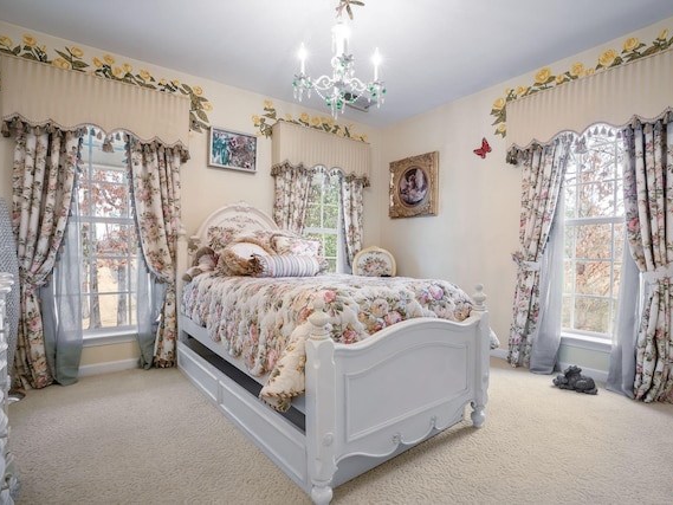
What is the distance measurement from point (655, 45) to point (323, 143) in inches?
113

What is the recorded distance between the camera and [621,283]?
2.63 metres

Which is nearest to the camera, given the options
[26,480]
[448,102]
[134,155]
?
[26,480]

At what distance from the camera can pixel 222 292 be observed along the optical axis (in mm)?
2372

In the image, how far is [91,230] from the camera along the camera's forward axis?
122 inches

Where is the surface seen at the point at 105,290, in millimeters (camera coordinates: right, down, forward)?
(-1992, 328, 3181)

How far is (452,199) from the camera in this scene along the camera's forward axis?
12.6 feet

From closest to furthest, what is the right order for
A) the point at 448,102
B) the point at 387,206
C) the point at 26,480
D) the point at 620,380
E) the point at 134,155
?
the point at 26,480
the point at 620,380
the point at 134,155
the point at 448,102
the point at 387,206

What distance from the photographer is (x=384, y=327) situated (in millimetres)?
1682

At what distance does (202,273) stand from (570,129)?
126 inches

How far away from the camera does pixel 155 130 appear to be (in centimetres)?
309

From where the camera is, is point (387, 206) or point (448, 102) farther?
point (387, 206)

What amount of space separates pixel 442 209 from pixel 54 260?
11.6ft

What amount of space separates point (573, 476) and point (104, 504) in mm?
2024

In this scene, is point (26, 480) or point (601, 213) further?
point (601, 213)

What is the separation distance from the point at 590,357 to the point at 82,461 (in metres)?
3.47

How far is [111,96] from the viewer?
2.93 meters

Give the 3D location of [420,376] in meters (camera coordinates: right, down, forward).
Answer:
(0.42, 0.62, 1.77)

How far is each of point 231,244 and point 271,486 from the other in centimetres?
180

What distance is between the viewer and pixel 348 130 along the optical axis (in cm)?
440

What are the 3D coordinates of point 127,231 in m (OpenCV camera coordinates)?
(-1.85, -0.19, 3.25)

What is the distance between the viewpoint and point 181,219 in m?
3.37

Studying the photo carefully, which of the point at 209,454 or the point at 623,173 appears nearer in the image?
the point at 209,454
